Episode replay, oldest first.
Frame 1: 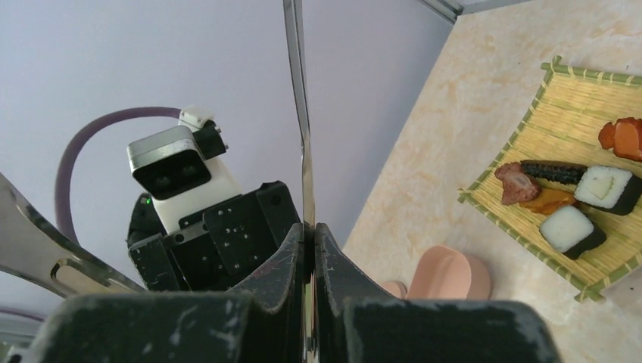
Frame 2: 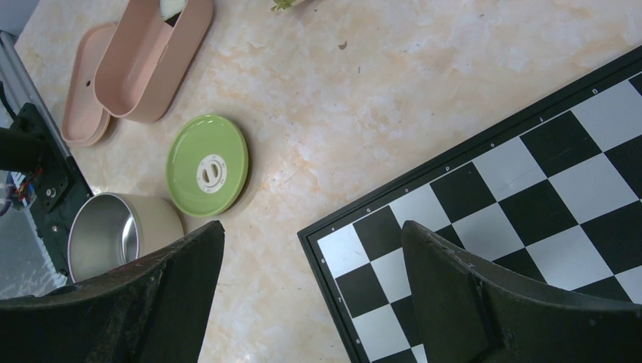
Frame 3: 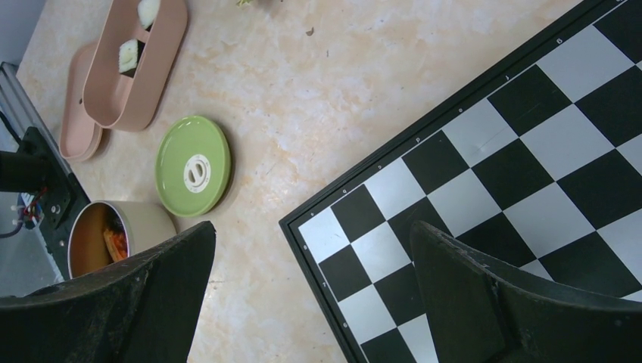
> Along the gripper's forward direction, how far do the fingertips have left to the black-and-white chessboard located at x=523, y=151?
approx. 7.3 centimeters
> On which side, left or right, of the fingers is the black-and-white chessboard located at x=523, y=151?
right
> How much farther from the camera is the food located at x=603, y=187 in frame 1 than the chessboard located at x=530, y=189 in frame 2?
8.5 centimeters
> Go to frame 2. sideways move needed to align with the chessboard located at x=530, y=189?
right by 15.2 centimeters
